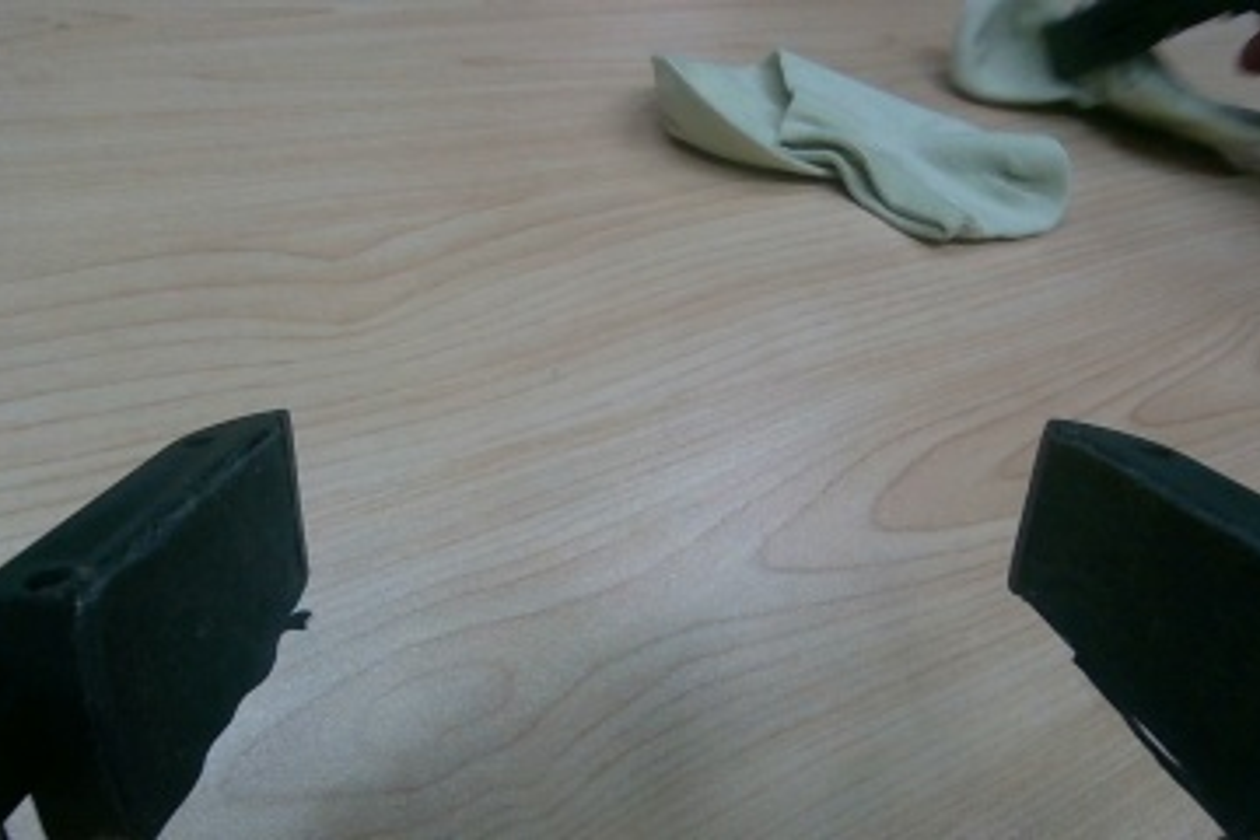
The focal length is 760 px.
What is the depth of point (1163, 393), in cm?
20.3
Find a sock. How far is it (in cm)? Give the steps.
Pixel: (957, 183)
Edge pixels: (659, 81), (1058, 212)
Size in the image = √((1058 − 659)² + (212 − 81)²) = 420 px
True size ≈ 14.2 cm
Distance from the camera = focal length × true size ÷ size in the image = 760 × 14.2 ÷ 420 = 25.7 cm
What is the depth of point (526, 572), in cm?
14.1
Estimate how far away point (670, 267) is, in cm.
21.2
